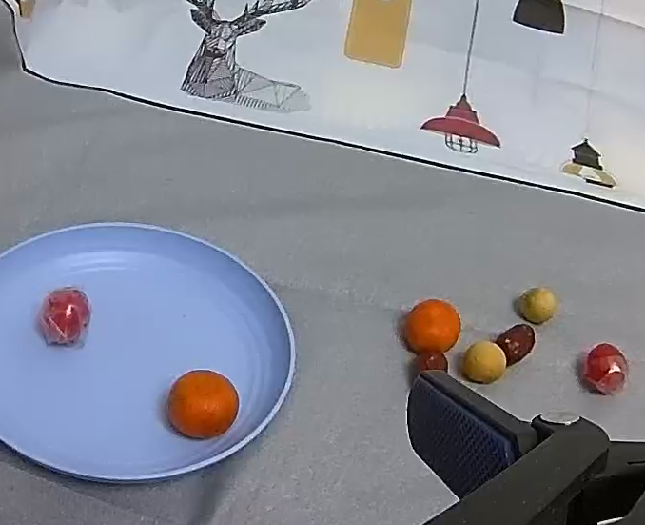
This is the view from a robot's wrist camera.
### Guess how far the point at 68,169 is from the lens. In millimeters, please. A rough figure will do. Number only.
529

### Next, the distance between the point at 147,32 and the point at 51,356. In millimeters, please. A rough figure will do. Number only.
419

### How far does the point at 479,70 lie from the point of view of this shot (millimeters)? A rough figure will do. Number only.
694

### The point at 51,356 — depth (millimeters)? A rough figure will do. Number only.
387

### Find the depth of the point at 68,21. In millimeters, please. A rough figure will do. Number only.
657

